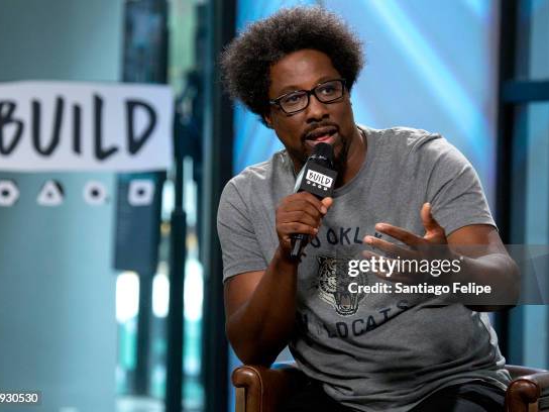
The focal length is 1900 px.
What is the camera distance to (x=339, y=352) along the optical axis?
3994 millimetres

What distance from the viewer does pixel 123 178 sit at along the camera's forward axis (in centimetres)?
706

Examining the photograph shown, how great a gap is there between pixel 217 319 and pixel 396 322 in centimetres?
324

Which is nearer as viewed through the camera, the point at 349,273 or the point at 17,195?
the point at 349,273

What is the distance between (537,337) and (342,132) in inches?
129

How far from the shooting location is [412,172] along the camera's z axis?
3999 mm

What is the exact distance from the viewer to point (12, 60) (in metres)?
6.87

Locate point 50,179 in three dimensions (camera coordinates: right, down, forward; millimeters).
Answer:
(-820, -98, 6956)

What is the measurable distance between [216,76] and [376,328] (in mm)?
3364

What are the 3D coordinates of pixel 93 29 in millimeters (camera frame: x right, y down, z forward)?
(-674, -655, 7053)

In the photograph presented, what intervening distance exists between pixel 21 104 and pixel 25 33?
267 mm

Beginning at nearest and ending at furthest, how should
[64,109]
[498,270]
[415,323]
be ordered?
[498,270]
[415,323]
[64,109]

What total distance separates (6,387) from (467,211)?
3.46 m

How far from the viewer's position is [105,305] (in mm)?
7080

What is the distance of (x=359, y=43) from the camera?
14.6 ft

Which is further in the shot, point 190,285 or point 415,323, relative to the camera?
point 190,285

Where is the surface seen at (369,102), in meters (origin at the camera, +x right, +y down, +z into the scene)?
(0.35, -0.38, 7.02)

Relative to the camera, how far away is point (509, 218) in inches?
285

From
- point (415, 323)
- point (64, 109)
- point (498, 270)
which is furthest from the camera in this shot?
point (64, 109)

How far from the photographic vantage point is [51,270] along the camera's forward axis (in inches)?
275

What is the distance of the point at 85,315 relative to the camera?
7.05 metres

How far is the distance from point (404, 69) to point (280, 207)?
3.67 m

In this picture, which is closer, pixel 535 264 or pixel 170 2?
pixel 535 264
